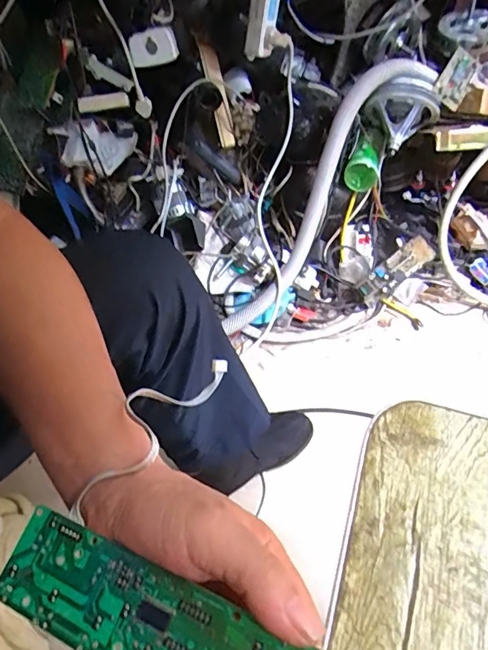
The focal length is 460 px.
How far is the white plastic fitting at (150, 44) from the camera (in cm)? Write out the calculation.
Endpoints: (130, 52), (176, 41)
Actual size: about 9.0 cm
Size in pixels = sqrt((176 - 130)^2 + (52 - 41)^2) = 47 px
Distance from the camera = focal length * actual size / size in pixels = 460 * 9.0 / 47 = 88.1 cm
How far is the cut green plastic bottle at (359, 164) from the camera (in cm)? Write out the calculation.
Endpoints: (372, 145), (349, 190)
Actual size: about 10.6 cm
Size in pixels = sqrt((372 - 349)^2 + (190 - 145)^2) = 51 px
Distance from the camera = focal length * actual size / size in pixels = 460 * 10.6 / 51 = 95.6 cm
